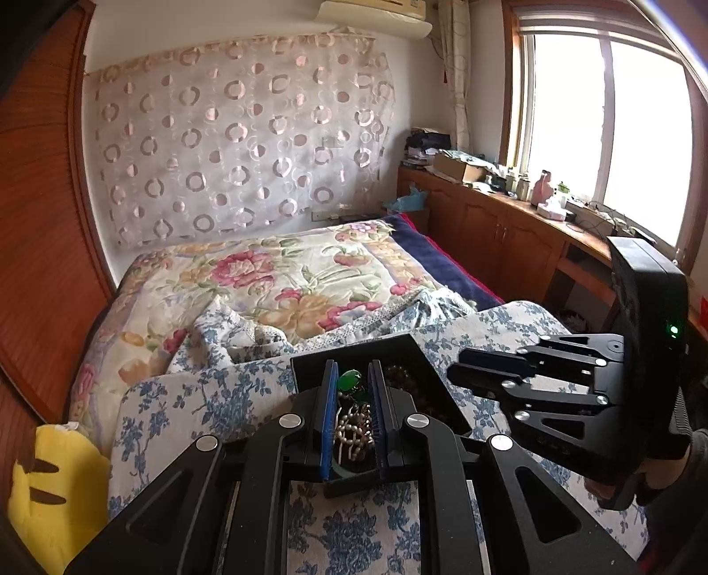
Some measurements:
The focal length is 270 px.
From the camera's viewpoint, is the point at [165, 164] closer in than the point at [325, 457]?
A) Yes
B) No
B
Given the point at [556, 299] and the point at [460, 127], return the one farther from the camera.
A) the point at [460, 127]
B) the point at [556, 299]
A
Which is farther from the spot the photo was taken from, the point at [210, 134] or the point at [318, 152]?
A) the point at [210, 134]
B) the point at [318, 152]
B
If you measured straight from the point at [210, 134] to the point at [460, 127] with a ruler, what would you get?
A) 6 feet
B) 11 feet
A
